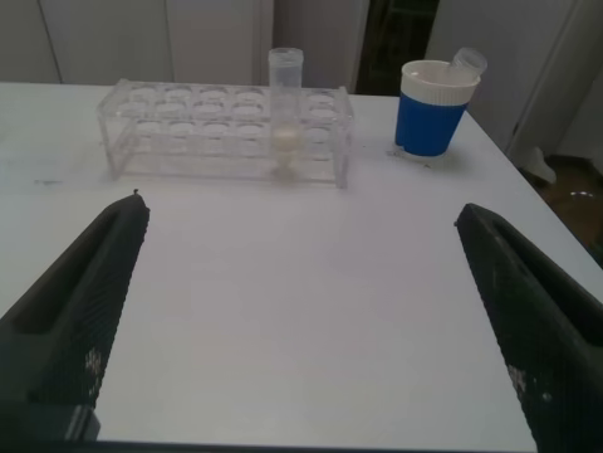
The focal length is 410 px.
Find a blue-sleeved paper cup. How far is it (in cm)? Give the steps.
Pixel: (435, 96)
Opposite edges: (405, 151), (446, 62)
Size in the image = √((446 - 405)² + (151 - 62)²) = 98 px
True size ≈ 10.4 cm
Depth = focal length · true size / size in the image = 410 · 10.4 / 98 = 43.5 cm
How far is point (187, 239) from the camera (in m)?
0.347
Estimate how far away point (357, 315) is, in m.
0.291
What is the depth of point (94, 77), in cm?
138.9
